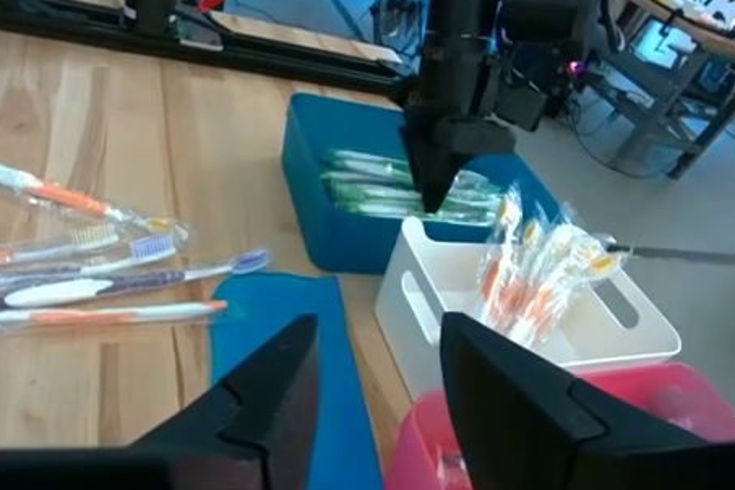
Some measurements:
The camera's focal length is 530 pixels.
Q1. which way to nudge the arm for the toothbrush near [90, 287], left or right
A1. Easy: left.

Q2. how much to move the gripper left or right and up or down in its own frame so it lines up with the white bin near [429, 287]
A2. The sideways and vertical offset from the gripper's axis to the white bin near [429, 287] is 1.8 inches to the right and 3.4 inches down.

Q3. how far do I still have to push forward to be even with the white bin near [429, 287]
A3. Roughly 8.5 inches.

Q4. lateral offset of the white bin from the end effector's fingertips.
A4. Estimate: 1.8 inches to the right.

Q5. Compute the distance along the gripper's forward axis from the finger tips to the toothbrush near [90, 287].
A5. Roughly 8.5 inches ahead of the tips.

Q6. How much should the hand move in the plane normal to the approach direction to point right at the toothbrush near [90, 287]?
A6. It's 6.8 inches to the left and 3.4 inches down in the gripper's frame.

